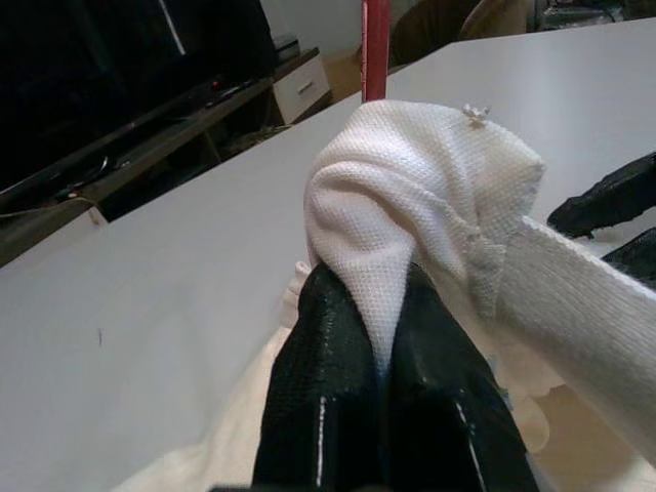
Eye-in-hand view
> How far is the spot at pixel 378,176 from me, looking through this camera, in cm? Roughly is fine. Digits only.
8
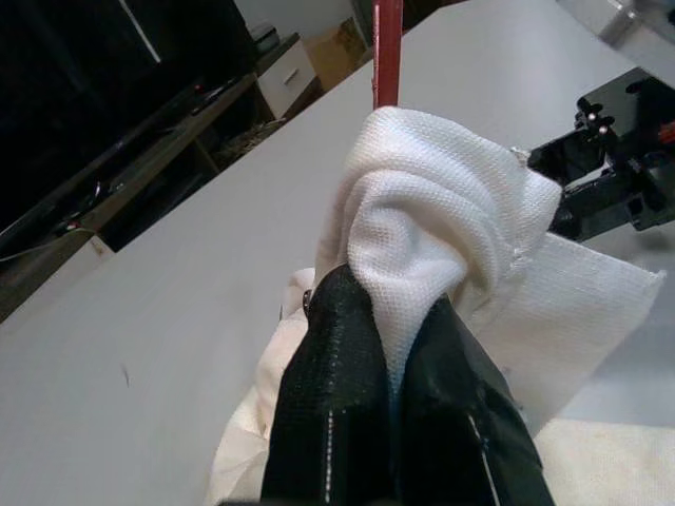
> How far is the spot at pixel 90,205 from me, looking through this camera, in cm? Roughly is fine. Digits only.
125
